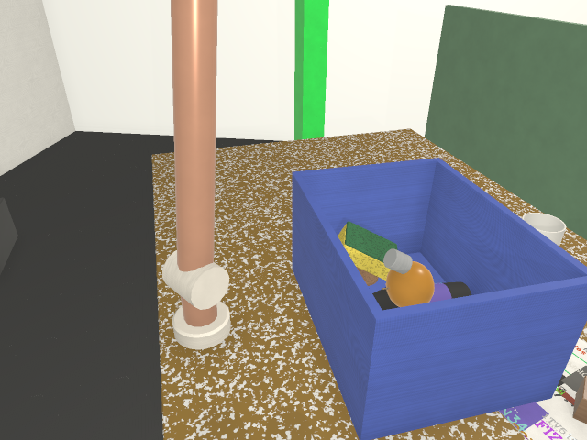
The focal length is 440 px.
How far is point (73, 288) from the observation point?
220.6 cm

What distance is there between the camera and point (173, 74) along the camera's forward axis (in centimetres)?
56.7

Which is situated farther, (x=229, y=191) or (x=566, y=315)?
(x=229, y=191)

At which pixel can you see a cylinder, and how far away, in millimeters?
[397, 261], 644 millimeters

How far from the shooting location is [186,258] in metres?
0.669

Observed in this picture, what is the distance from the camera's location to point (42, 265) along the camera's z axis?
7.779 ft

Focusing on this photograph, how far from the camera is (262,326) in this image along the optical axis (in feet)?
2.564

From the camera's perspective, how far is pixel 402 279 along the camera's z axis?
2.184 feet

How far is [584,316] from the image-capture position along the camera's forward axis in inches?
22.40

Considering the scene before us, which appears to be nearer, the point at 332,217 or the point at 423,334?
the point at 423,334

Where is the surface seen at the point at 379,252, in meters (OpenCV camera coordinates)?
(0.156, 0.059, 0.801)

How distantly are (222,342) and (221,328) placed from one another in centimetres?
3.1

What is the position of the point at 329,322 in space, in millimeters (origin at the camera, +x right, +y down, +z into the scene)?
(55, 156, 675)

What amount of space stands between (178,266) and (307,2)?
4.763 feet

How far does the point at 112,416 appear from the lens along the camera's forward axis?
1.587 m

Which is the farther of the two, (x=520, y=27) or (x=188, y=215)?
(x=520, y=27)

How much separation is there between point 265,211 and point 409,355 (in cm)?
67.7

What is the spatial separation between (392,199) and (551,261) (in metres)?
0.335

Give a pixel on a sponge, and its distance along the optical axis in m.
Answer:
[366,248], 0.792 m
